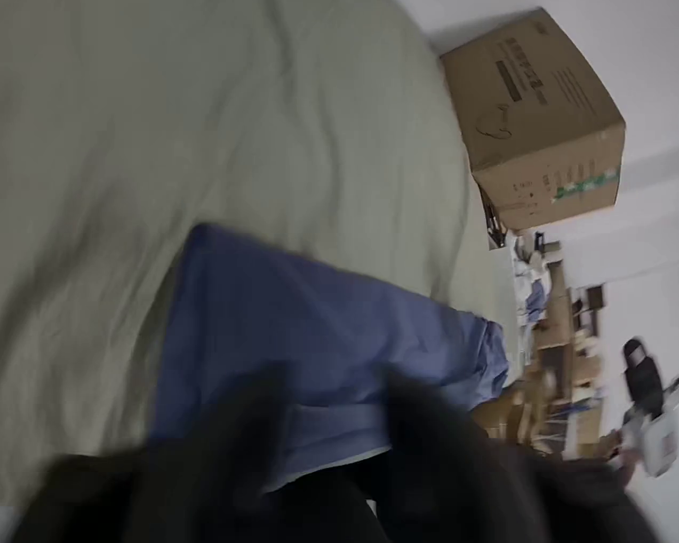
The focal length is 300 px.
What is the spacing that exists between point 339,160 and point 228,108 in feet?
0.430

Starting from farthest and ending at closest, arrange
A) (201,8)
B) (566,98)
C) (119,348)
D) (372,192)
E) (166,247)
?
(566,98)
(372,192)
(201,8)
(166,247)
(119,348)

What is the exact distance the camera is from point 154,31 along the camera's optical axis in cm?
15.2

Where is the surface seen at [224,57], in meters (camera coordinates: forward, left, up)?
(0.203, 0.099, 0.180)

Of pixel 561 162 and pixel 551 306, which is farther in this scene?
pixel 551 306

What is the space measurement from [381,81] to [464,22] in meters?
0.810

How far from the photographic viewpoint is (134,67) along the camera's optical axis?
0.470 ft

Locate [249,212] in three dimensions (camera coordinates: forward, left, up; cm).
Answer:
(20.6, 6.4, 4.1)

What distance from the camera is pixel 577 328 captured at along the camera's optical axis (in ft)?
7.167

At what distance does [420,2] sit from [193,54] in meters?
1.029

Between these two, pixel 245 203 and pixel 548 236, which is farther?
pixel 548 236

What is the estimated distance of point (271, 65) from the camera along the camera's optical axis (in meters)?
0.244

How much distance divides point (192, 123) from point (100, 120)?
0.219 ft

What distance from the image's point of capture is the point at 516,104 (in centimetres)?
72.4

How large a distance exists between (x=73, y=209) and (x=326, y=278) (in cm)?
18.6

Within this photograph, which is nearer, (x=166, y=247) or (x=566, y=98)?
(x=166, y=247)

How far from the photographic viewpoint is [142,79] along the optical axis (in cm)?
14.9

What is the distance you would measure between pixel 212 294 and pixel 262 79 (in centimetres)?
19.9

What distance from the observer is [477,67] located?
0.839 meters

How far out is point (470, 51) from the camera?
871mm

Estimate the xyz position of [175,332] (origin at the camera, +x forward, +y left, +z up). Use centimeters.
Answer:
(15.2, 9.1, -3.6)

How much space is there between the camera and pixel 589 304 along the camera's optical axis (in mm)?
2237

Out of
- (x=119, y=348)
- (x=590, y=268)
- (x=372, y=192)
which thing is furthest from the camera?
(x=590, y=268)
